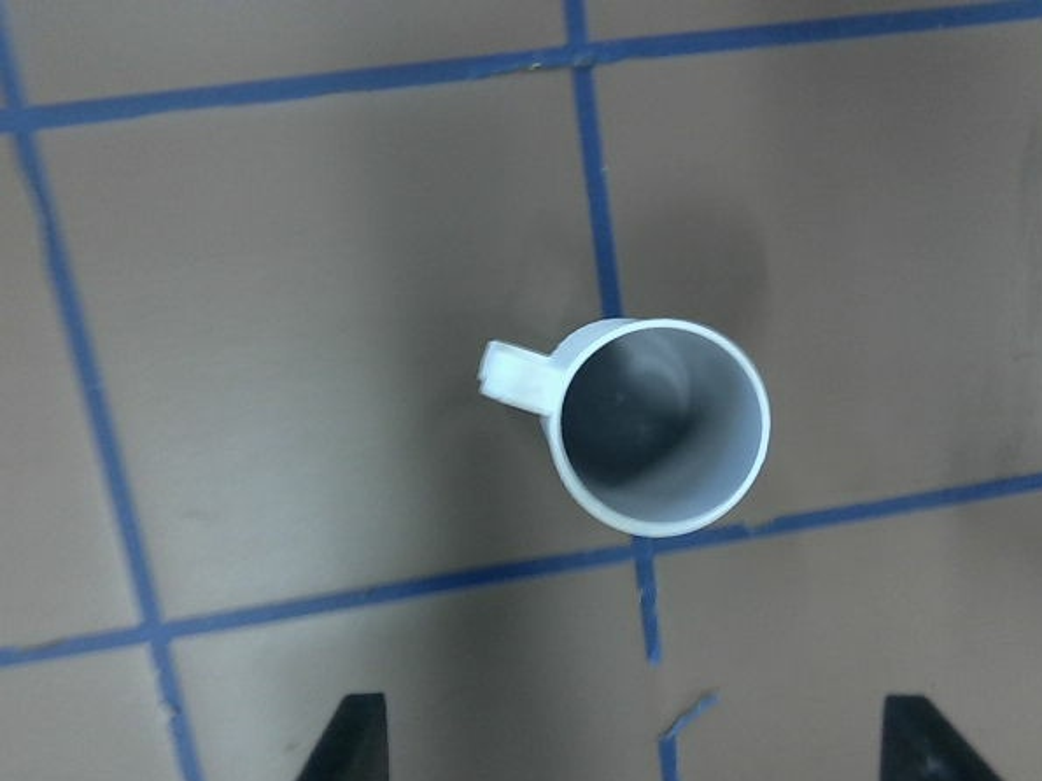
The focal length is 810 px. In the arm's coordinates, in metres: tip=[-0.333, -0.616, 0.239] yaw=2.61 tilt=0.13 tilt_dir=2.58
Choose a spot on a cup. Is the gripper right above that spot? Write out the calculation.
Cup: pixel (652, 407)
Going straight down, the gripper lands at: (531, 485)
Offset right in the image ~ 0.061 m
Offset up in the image ~ 0.037 m
Image right, in the arm's axes = (cos(yaw), sin(yaw)) = (cos(2.61), sin(2.61)) = (-0.862, 0.507)
Image up, in the arm's axes = (-sin(yaw), cos(yaw)) = (-0.507, -0.862)
Move = offset right * image right + offset up * image up = 0.061 * (-0.862, 0.507) + 0.037 * (-0.507, -0.862) = (-0.071, -0.001) m
New position = tip + move = (-0.333, -0.616) + (-0.071, -0.001) = (-0.404, -0.617) m
Length of the move = sqrt((-0.071)**2 + (-0.001)**2) = 0.071 m
Lined up (within 0.02 m)? 0.071 >= 0.02, so no
